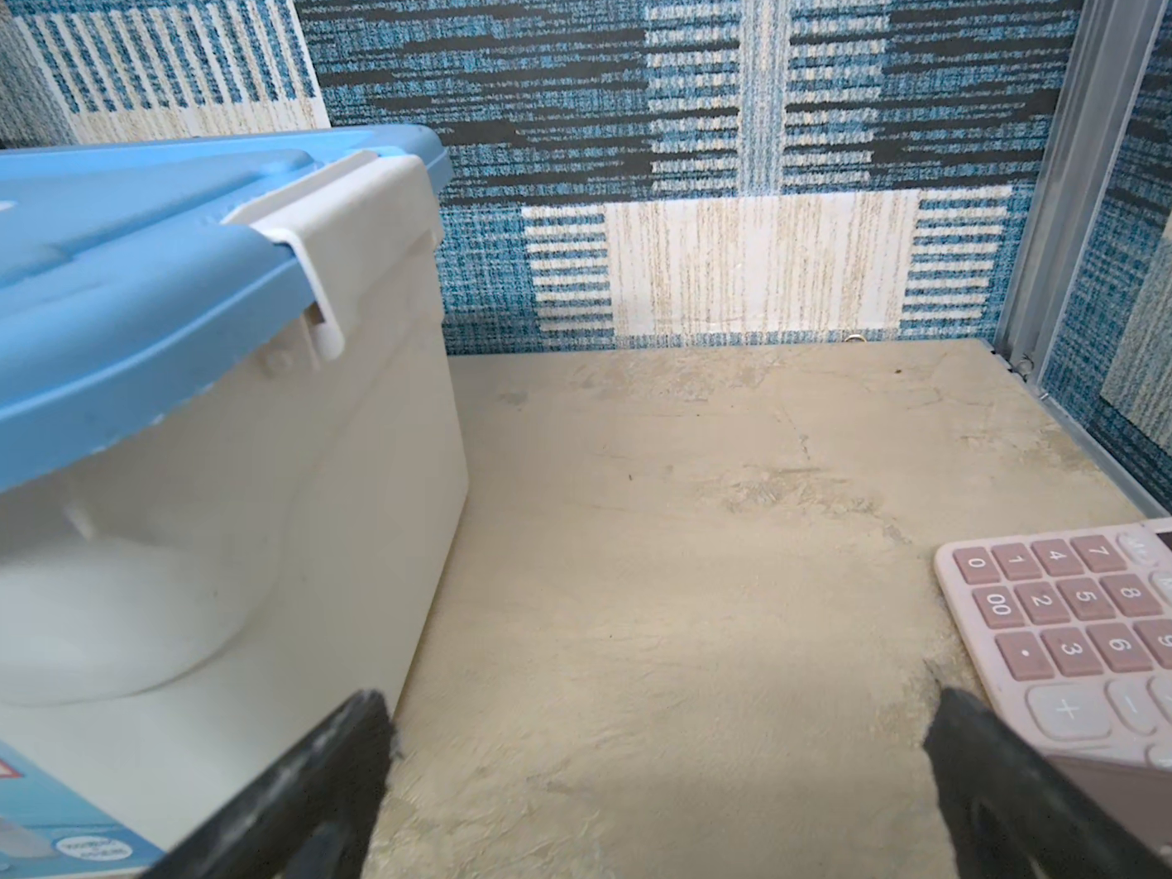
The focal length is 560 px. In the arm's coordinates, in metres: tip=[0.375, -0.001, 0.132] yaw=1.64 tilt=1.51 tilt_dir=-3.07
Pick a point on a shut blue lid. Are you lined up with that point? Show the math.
Shut blue lid: pixel (92, 319)
Going straight down, the gripper lands: below the image
Gap right in the image ≈ -0.087 m
Gap up in the image ≈ 0.029 m
Image right, in the arm's axes = (cos(yaw), sin(yaw)) = (cos(1.64), sin(1.64)) = (-0.069, 0.998)
Image up, in the arm's axes = (-sin(yaw), cos(yaw)) = (-0.998, -0.069)
Move = gap right × image right + gap up × image up = -0.087 × (-0.069, 0.998) + 0.029 × (-0.998, -0.069) = (-0.023, -0.089) m
Target = tip + move = (0.375, -0.001) + (-0.023, -0.089) = (0.352, -0.090) m
Length of the move = √((-0.023)² + (-0.089)²) = 0.092 m
Lined up (within 0.02 m)? 0.092 ≥ 0.02, so no
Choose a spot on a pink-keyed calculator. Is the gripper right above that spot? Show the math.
Pink-keyed calculator: pixel (1164, 625)
Going straight down, the gripper lands: below the image
Gap right in the image ≈ 0.191 m
Gap up in the image ≈ 0.089 m
Image right, in the arm's axes = (cos(yaw), sin(yaw)) = (cos(1.64), sin(1.64)) = (-0.069, 0.998)
Image up, in the arm's axes = (-sin(yaw), cos(yaw)) = (-0.998, -0.069)
Move = gap right × image right + gap up × image up = 0.191 × (-0.069, 0.998) + 0.089 × (-0.998, -0.069) = (-0.102, 0.184) m
Target = tip + move = (0.375, -0.001) + (-0.102, 0.184) = (0.273, 0.183) m
Length of the move = √((-0.102)² + 0.184²) = 0.210 m
Lined up (within 0.02 m)? 0.210 ≥ 0.02, so no
